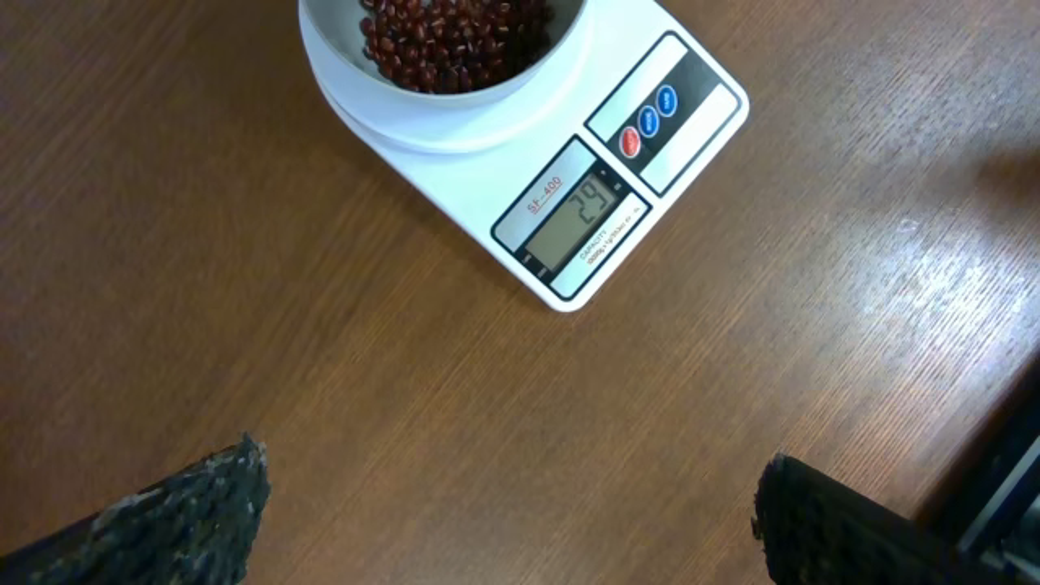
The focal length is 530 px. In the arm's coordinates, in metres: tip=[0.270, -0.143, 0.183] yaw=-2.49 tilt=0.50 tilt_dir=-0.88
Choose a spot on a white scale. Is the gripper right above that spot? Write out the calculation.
White scale: at (554, 168)
Where the gripper would land: (527, 370)
Error right in the image: about 0.014 m
Error up in the image: about 0.105 m
Image right, in the arm's axes = (cos(yaw), sin(yaw)) = (cos(-2.49), sin(-2.49)) = (-0.795, -0.606)
Image up, in the arm's axes = (-sin(yaw), cos(yaw)) = (0.606, -0.795)
Move = error right * image right + error up * image up = 0.014 * (-0.795, -0.606) + 0.105 * (0.606, -0.795) = (0.052, -0.092) m
Target = tip + move = (0.270, -0.143) + (0.052, -0.092) = (0.322, -0.235) m
Length of the move = sqrt(0.052^2 + (-0.092)^2) = 0.106 m
Lined up (within 0.02 m)? 0.106 >= 0.02, so no
